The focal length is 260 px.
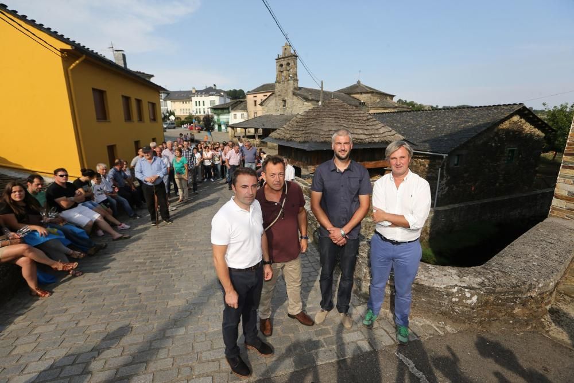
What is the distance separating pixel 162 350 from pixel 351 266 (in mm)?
2329

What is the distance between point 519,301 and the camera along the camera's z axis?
293 centimetres

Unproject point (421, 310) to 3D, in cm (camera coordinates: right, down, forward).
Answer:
(164, 146, 320)

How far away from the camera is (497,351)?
274 cm

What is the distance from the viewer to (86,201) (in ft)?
21.0

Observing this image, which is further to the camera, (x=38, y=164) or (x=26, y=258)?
(x=38, y=164)

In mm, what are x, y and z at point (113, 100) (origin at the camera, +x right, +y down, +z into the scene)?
(-8829, -4656, 13375)

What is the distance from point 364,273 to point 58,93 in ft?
41.5

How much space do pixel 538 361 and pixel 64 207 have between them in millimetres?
7923

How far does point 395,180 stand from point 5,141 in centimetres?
1523

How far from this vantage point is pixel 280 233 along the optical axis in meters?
3.00

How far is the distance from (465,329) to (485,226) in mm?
15378

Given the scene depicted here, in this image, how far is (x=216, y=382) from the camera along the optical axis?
251 cm

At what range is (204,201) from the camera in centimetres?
953

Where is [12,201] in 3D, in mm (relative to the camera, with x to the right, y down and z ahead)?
(-4506, 160, 4301)

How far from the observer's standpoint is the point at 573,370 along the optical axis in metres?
2.54

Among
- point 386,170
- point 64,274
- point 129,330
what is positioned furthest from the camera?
point 386,170

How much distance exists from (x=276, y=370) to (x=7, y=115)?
14.4 metres

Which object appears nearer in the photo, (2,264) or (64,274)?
(2,264)

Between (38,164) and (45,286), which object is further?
(38,164)

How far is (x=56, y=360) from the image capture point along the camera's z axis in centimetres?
275

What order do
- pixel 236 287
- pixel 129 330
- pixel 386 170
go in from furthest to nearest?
pixel 386 170, pixel 129 330, pixel 236 287

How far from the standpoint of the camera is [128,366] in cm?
268
